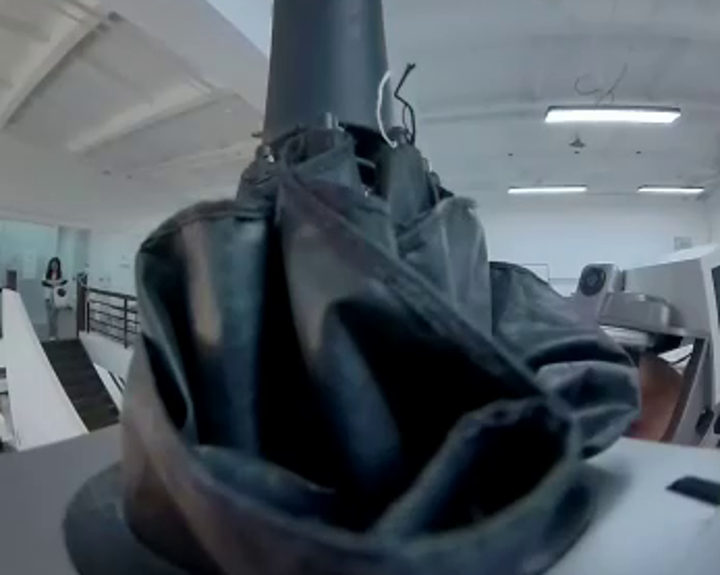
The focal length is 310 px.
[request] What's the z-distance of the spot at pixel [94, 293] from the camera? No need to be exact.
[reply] Around 520 centimetres.
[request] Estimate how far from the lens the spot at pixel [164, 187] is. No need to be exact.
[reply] Around 597 centimetres.
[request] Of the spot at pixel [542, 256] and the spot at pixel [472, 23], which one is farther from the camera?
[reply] The spot at pixel [542, 256].
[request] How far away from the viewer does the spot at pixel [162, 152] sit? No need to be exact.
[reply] Around 449 centimetres.
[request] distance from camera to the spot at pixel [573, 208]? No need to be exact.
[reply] Around 470 centimetres.
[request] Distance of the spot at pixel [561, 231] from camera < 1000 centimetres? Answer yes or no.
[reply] Yes.
